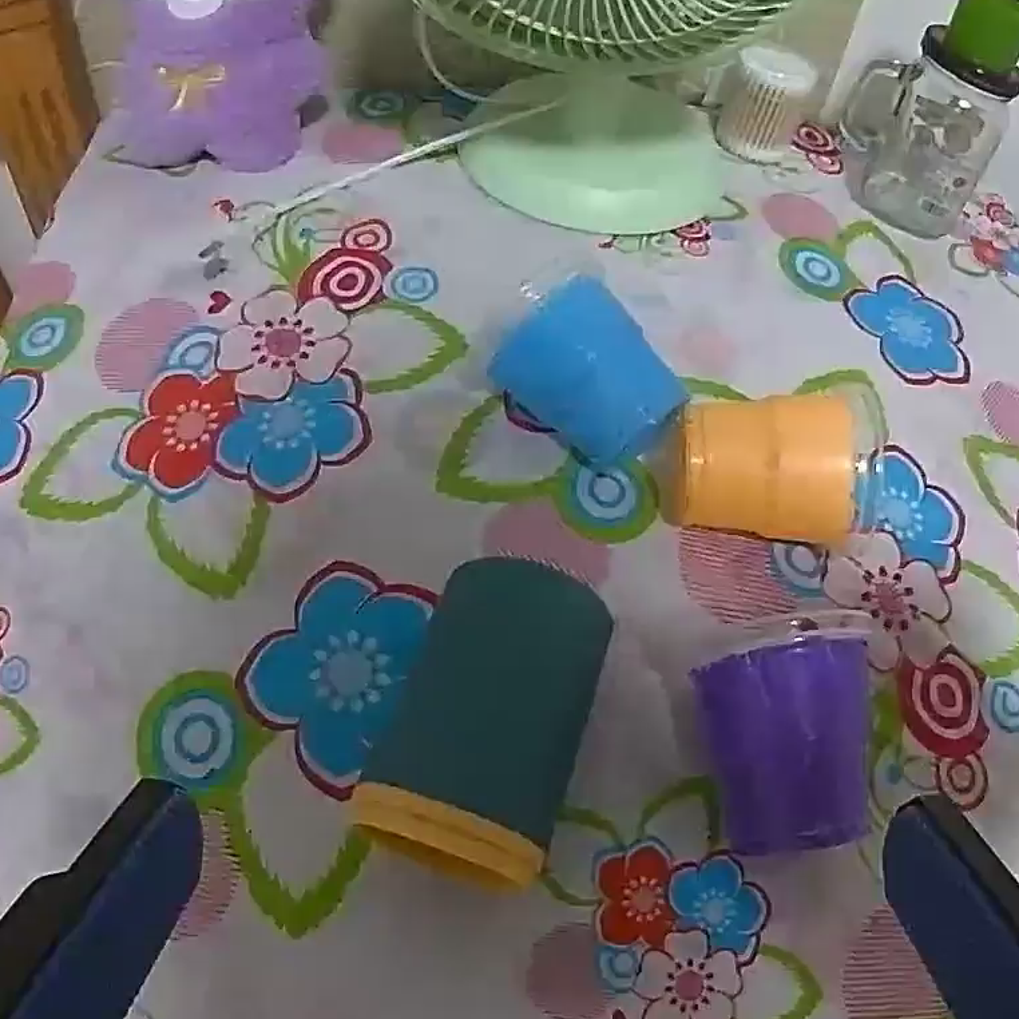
- The purple cup @ [785, 690] would linger in the frame longest under a pan in which direction, left or right? Return JSON.
- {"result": "right"}
- If a robot cleared objects in order of distance from the camera, farthest first, would the purple cup @ [785, 690] be cleared before the purple plush toy? Return JSON.
- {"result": "no"}
- With y pointing up, when moving the mouse from the blue cup @ [578, 364] to the purple plush toy, is the vertical offset negative or positive? Return JSON.
- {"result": "positive"}
- Which wording, closer to or farther from, turns 'the purple cup @ [785, 690] is ___ the lens than the purple plush toy' into an incorrect statement? Return JSON.
- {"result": "farther from"}
- If one person said the purple plush toy is left of the purple cup @ [785, 690] and another said the purple cup @ [785, 690] is left of the purple plush toy, which claim would be right, the first claim or the second claim? Return JSON.
- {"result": "the first claim"}
- If the blue cup @ [578, 364] were nudged slightly to the right from the camera's view, would the blue cup @ [578, 364] and the purple plush toy end up closer together or further apart? Return JSON.
- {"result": "further apart"}
